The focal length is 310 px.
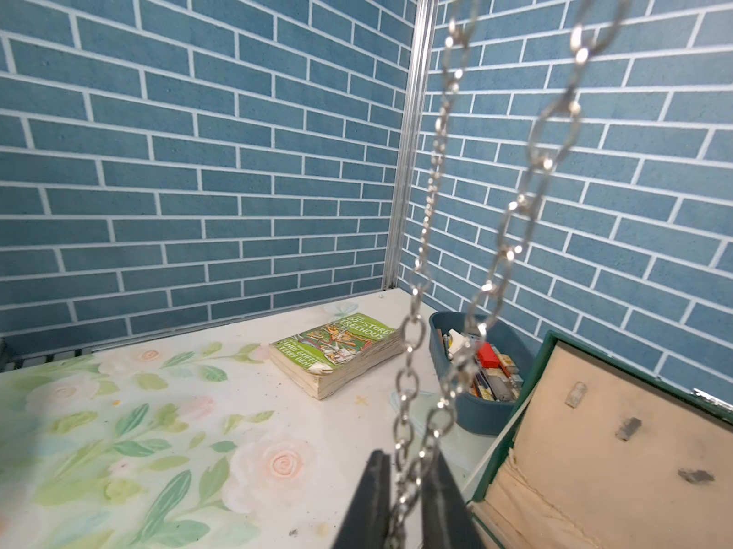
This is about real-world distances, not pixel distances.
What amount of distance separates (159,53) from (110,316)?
0.398 meters

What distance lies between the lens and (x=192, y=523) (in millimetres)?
298

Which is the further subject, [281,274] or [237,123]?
[281,274]

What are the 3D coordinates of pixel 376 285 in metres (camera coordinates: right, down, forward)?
(0.036, 0.033, 0.917)

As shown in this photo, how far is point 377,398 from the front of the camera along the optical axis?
0.467 m

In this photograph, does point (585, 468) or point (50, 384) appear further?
point (50, 384)

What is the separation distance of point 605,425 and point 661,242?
0.343 m

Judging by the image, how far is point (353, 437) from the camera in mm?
399

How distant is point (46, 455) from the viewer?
35.2 cm

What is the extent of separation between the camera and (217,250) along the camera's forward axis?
63.3 cm

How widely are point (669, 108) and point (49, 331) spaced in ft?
3.184

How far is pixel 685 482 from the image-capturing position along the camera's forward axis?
19.1cm

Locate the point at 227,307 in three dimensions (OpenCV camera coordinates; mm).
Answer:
(-288, 67, 680)

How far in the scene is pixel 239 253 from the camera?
659 millimetres

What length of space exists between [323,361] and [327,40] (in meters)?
0.566

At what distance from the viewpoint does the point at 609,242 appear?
0.470 metres

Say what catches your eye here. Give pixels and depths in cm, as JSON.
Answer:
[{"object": "book", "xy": [339, 352], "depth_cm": 50.5}]

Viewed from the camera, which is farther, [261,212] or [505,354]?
[261,212]
